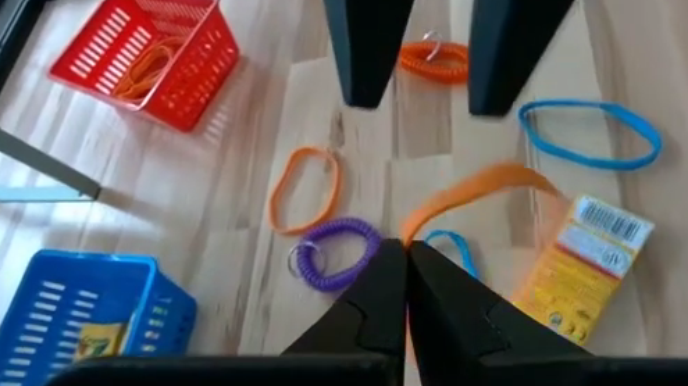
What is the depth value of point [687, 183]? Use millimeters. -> 219 mm
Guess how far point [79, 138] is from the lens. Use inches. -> 17.6 in
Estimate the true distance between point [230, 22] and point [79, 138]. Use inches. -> 7.3 in
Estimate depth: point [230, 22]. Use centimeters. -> 43.0 cm
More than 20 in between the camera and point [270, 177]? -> no
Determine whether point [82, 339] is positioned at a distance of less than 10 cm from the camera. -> no
